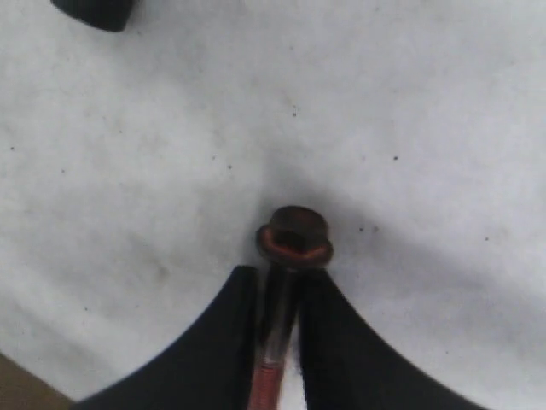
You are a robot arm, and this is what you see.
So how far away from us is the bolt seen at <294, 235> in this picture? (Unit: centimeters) 10.4 centimeters
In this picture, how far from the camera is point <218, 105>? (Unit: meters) 0.114 meters
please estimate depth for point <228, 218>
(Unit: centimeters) 12.4 centimeters
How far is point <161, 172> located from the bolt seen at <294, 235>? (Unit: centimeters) 4.7 centimeters
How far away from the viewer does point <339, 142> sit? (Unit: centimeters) 10.9 centimeters
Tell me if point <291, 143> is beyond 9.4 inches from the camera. no
